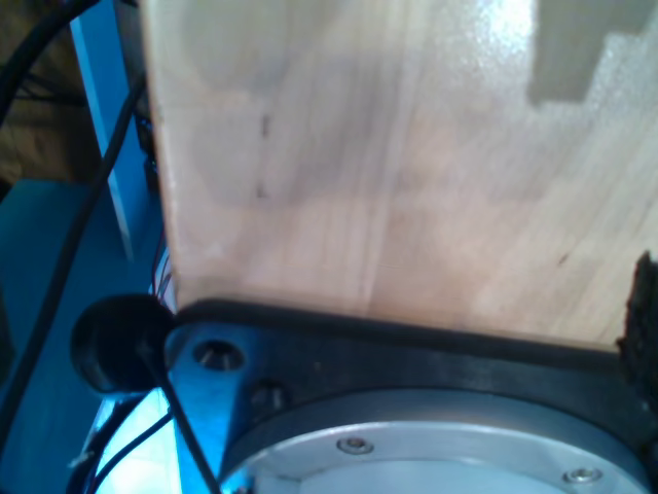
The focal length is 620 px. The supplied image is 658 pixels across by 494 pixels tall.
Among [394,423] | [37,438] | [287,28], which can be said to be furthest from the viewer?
[37,438]

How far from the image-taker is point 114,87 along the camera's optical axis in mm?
987

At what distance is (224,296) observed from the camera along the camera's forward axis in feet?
0.46

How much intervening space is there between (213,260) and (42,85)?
3.519 ft

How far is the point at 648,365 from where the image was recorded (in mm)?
123

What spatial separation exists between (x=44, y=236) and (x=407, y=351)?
1152 millimetres

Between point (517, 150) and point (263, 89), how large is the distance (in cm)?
4.4

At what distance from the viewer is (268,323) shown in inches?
5.41

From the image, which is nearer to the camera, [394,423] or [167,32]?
[167,32]

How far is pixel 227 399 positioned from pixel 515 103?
9.9 centimetres

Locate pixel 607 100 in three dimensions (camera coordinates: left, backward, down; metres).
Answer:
(-0.044, -0.099, -0.024)

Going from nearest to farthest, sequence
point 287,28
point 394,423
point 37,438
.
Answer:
point 287,28, point 394,423, point 37,438

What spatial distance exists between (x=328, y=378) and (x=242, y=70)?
76mm

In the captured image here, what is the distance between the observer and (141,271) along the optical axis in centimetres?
106.9

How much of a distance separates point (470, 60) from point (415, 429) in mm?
80

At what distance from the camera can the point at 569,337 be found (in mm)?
139

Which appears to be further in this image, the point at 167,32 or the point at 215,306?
the point at 215,306

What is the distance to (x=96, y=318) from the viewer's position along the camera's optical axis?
147 millimetres

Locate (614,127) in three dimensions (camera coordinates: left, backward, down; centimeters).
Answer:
(-4.7, -10.2, -2.0)

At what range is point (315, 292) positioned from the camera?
0.14 meters

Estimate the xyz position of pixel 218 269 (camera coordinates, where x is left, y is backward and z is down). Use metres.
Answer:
(0.023, -0.133, 0.004)

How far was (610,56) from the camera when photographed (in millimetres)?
94
